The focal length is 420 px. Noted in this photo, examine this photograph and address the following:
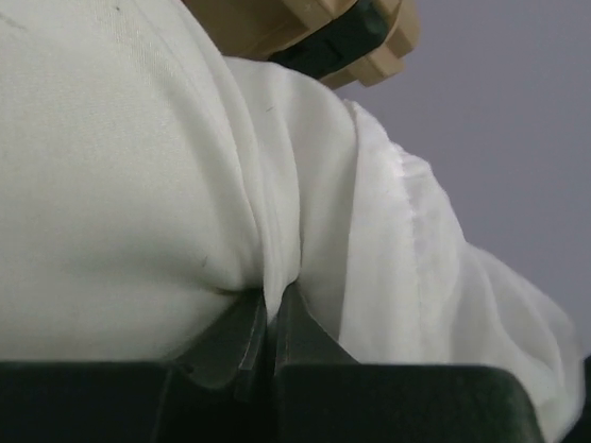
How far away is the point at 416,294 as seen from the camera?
0.149 metres

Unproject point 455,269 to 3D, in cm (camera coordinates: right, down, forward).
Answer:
(6.3, 1.9, 16.3)

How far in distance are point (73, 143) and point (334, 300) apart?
0.090m

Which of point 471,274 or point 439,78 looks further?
point 439,78

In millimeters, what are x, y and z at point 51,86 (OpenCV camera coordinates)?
(-65, -36, 111)

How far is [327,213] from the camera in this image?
0.149 meters

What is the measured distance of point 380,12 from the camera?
1.208 ft

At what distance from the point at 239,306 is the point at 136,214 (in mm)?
38

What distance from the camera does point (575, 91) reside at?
0.569 meters

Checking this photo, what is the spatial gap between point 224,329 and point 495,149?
0.627 m

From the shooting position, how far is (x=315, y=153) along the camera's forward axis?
0.156m

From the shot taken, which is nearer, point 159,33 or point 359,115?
point 159,33

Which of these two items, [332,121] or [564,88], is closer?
[332,121]

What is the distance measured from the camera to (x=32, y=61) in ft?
0.364

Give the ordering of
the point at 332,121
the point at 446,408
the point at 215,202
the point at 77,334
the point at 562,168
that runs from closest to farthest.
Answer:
1. the point at 446,408
2. the point at 77,334
3. the point at 215,202
4. the point at 332,121
5. the point at 562,168

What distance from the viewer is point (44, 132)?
0.107 meters

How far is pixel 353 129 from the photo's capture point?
164 millimetres

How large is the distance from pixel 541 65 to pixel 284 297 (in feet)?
2.087

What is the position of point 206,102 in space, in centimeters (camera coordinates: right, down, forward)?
(-2.8, -3.7, 13.1)

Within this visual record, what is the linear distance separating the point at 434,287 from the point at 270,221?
2.72 inches

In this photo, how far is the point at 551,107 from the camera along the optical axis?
0.585 metres

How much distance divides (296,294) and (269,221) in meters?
0.024

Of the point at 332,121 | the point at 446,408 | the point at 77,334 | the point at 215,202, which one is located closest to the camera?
the point at 446,408
